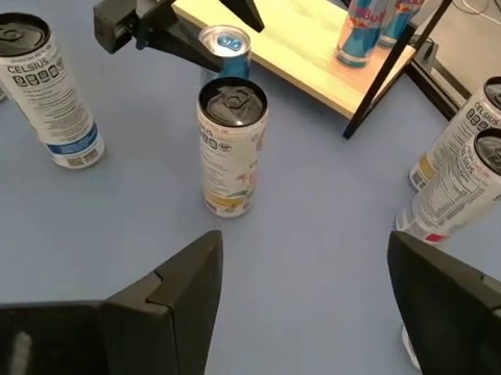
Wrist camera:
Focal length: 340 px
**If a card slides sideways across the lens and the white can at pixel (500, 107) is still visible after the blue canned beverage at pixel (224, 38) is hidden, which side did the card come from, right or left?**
Left.

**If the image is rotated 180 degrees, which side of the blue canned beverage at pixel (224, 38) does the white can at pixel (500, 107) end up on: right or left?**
Left.

